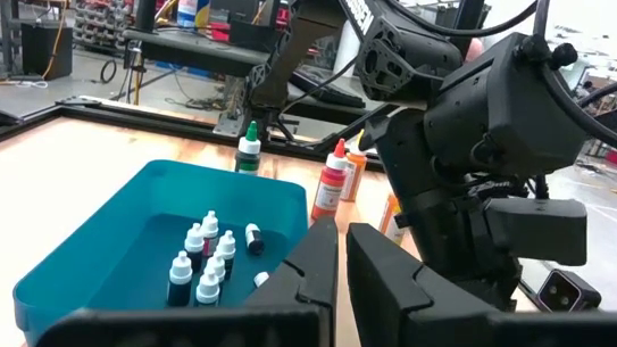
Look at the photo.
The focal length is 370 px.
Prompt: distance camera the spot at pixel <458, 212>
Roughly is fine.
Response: 25 centimeters.

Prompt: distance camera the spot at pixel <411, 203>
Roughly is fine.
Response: 26 centimeters.

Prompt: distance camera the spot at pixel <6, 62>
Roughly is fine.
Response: 350 centimeters.

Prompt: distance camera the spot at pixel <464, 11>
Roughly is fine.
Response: 74 centimeters.

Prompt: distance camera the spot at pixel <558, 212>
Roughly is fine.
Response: 23 centimeters.

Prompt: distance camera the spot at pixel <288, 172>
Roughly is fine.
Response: 89 centimeters.

